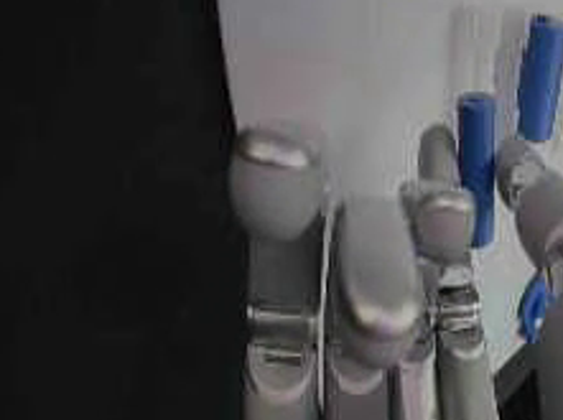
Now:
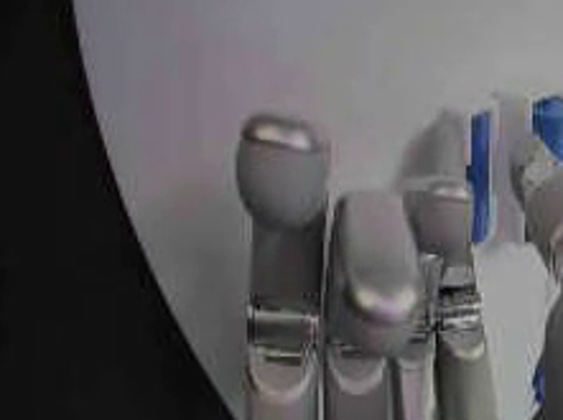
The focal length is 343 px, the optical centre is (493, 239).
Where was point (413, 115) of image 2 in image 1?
[434, 5]
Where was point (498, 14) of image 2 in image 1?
out of view
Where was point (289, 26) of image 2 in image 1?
out of view
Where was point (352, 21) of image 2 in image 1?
out of view
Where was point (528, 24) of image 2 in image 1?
out of view
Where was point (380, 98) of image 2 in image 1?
out of view
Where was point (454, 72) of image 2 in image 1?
out of view
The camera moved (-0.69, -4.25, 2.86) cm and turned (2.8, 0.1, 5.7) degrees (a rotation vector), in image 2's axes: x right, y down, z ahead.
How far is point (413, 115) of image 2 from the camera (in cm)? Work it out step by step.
In image 1: (434, 5)
Lens distortion: too large to triangulate
Depth ≈ 12.7 cm
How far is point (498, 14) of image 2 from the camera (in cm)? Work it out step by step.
In image 1: out of view, so can't triangulate
Depth ≈ 14.4 cm
